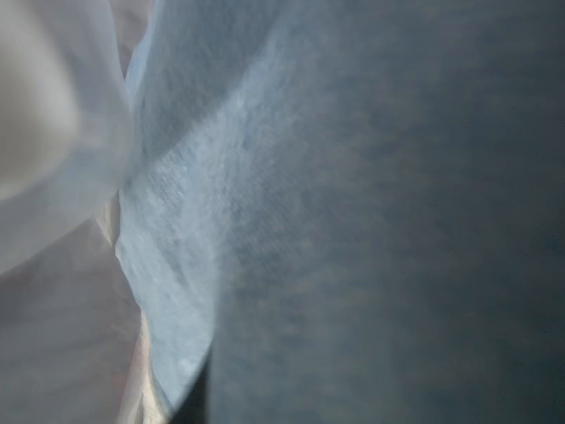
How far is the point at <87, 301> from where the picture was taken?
Around 16.4 inches.
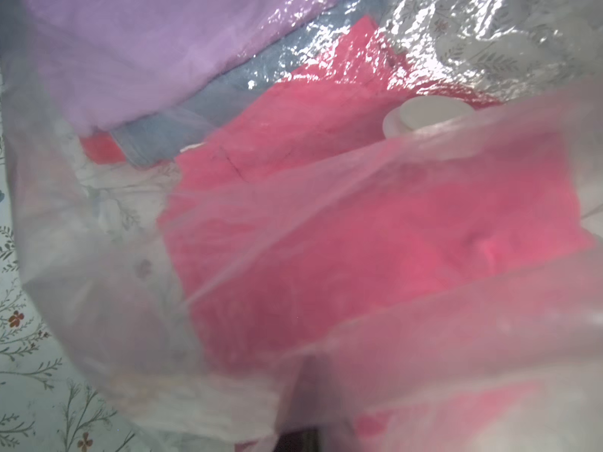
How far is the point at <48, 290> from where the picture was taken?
Around 9.2 inches.
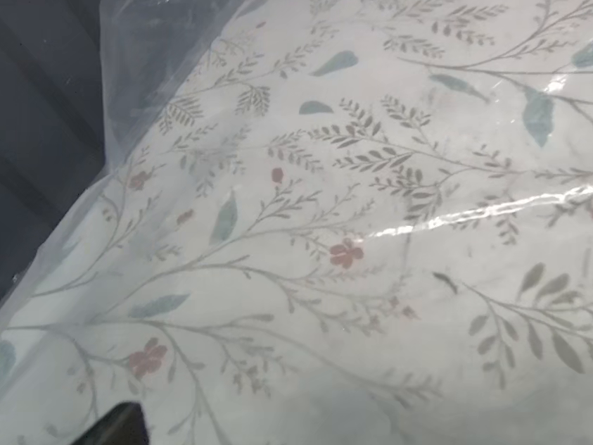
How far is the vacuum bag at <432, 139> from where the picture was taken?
Around 8.9 inches.
